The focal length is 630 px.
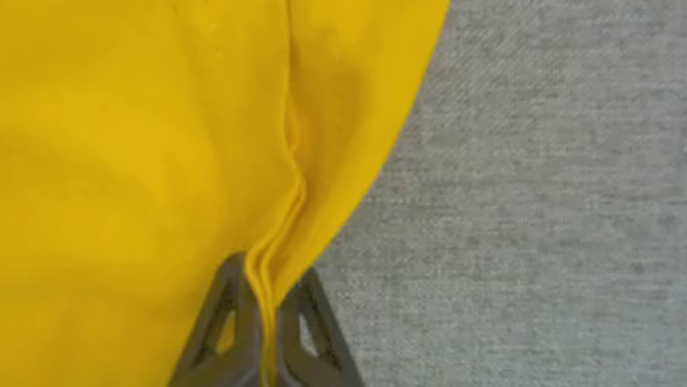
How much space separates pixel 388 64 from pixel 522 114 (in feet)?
0.077

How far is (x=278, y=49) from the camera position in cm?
9.7

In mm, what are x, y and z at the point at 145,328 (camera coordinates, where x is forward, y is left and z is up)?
(108, 35, -24)

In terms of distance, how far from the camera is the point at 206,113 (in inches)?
3.89

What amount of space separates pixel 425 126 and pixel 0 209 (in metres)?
0.072

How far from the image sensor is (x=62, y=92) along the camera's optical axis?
0.096 m

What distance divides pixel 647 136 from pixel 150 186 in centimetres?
7.8

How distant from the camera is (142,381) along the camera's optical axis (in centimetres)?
11.1

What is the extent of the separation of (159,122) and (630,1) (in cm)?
7.5

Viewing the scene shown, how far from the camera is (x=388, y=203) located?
10.7 cm

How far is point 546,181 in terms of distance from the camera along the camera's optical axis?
0.107 metres

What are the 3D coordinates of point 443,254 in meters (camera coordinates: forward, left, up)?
(0.110, -0.016, -0.010)

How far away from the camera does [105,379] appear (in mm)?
112

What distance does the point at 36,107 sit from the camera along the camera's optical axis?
0.096 meters

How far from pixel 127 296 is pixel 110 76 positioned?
38 mm

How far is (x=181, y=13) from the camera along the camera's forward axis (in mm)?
96

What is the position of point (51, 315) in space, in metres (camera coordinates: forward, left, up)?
(0.108, 0.053, -0.022)
